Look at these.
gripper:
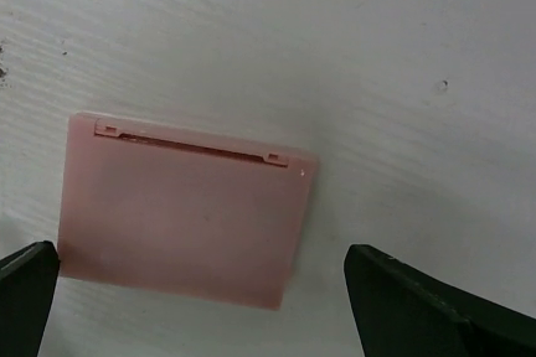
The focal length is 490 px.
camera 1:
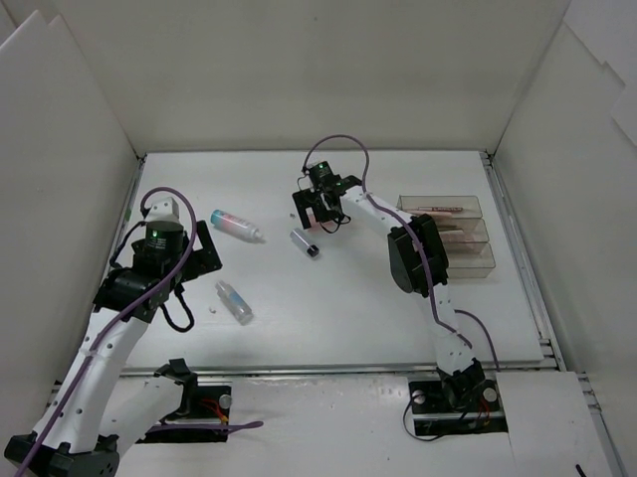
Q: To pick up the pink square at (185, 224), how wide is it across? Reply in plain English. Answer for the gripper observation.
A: The physical width of the pink square at (185, 224) comes out to 0.054 m.
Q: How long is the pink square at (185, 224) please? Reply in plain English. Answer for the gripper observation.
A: The estimate for the length of the pink square at (185, 224) is 0.077 m.
